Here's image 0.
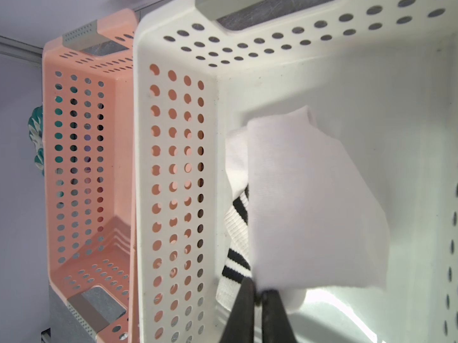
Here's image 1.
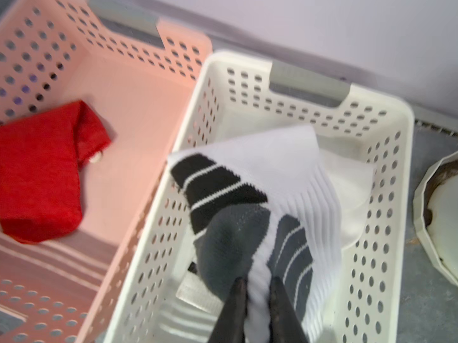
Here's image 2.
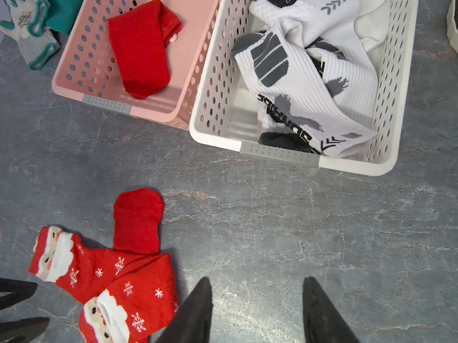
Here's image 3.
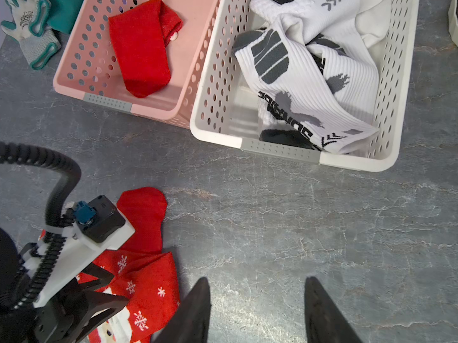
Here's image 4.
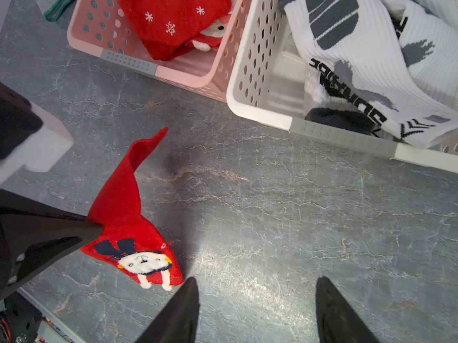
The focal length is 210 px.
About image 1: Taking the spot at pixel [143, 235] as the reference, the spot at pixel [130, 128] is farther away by four inches.
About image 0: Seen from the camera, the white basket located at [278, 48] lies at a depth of six inches.
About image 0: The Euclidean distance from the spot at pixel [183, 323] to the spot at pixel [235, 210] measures five inches.
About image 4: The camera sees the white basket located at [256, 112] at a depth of seven inches.
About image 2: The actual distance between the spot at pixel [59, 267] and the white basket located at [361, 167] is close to eighteen inches.
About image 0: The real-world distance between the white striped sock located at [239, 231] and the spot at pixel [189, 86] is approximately five inches.
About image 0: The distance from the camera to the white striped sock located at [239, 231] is eight inches.
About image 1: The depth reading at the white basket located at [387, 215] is seven inches.
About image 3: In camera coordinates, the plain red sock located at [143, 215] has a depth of thirteen inches.
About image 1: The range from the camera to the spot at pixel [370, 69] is ten inches.
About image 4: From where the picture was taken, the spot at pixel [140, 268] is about ten inches away.
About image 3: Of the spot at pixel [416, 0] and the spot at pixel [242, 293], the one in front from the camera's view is the spot at pixel [416, 0].
